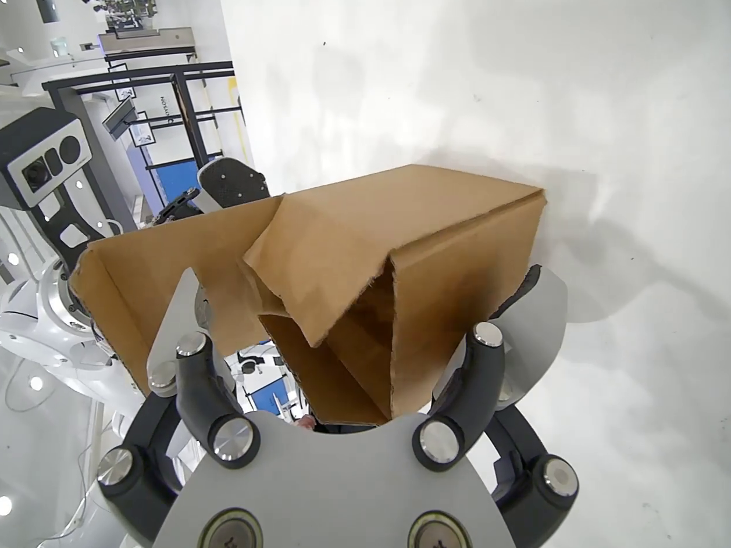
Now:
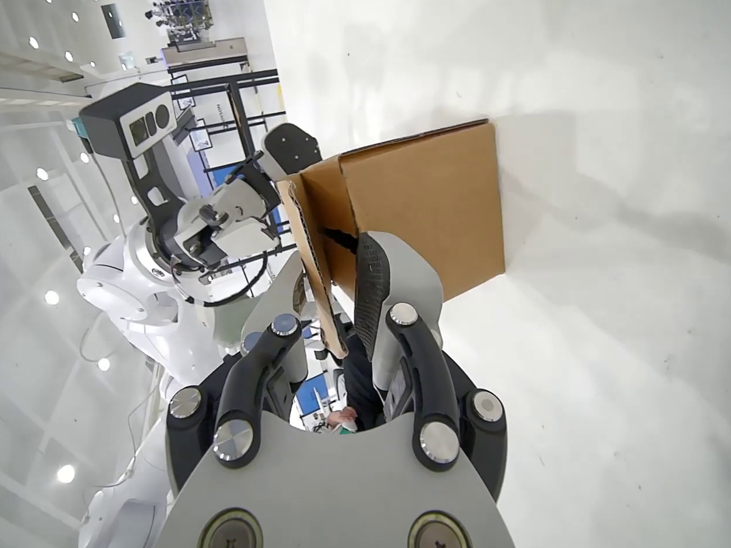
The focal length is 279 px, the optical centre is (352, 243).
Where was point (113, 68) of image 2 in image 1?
[44, 54]
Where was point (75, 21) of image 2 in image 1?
[2, 2]
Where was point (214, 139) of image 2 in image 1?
[157, 133]
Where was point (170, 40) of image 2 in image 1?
[108, 26]
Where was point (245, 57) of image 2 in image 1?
[192, 48]
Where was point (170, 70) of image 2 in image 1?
[108, 58]
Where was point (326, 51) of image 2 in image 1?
[296, 39]
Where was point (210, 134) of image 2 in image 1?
[152, 128]
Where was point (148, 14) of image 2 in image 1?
out of view
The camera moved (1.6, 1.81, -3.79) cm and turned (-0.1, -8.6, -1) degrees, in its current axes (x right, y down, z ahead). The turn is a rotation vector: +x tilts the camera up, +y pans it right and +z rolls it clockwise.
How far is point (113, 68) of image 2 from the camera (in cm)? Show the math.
Same point in image 1: (44, 54)
Lens distortion: too large to triangulate
Depth ≈ 402.0 cm
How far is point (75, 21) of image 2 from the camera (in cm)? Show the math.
Same point in image 1: (2, 2)
Lens distortion: too large to triangulate
Depth ≈ 362.5 cm
